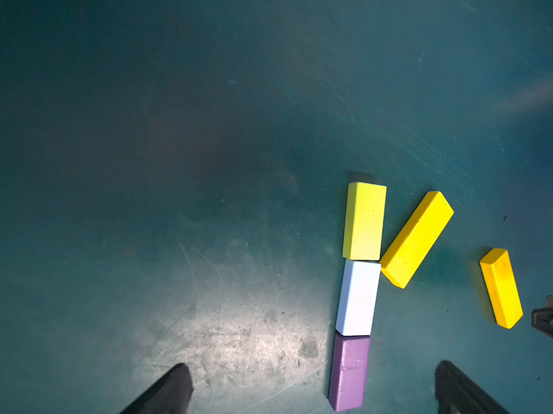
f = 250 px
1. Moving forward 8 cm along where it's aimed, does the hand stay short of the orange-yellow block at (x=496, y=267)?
yes
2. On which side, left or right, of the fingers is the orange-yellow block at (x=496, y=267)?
right
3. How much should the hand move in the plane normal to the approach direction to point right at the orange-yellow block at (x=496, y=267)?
20.2 cm to the right and 7.7 cm down
